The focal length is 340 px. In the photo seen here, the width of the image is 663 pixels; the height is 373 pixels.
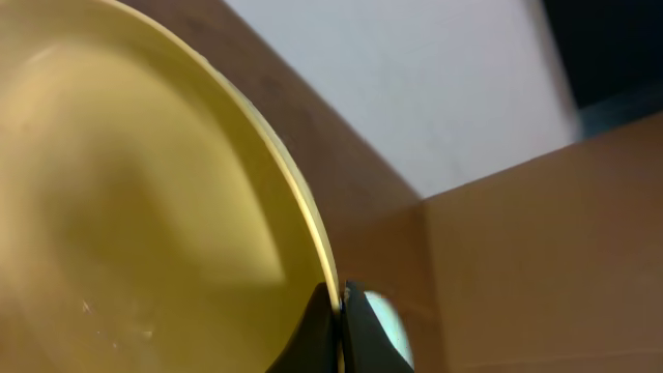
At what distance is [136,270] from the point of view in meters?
0.133

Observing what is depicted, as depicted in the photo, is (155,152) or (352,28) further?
(352,28)

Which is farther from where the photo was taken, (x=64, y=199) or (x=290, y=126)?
(x=290, y=126)

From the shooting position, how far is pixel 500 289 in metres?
0.654

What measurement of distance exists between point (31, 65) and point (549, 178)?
828 mm

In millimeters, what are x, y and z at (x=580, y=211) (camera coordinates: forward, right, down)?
(639, 484, 51)

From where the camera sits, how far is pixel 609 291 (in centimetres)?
54.8

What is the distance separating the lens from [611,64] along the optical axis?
0.589 m

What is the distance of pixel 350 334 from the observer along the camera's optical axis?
65 mm

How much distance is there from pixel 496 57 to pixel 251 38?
41.9cm

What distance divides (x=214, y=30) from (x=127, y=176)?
42.4 cm

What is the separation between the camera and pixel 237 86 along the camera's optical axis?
473mm

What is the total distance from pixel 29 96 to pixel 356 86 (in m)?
0.555

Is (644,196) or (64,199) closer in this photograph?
(64,199)

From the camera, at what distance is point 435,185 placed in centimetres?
85.8

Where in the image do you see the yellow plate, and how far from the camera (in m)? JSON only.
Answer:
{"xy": [136, 207], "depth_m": 0.129}

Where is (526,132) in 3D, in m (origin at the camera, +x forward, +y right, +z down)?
(0.712, 0.423, -0.113)

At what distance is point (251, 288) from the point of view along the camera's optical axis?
0.121 meters
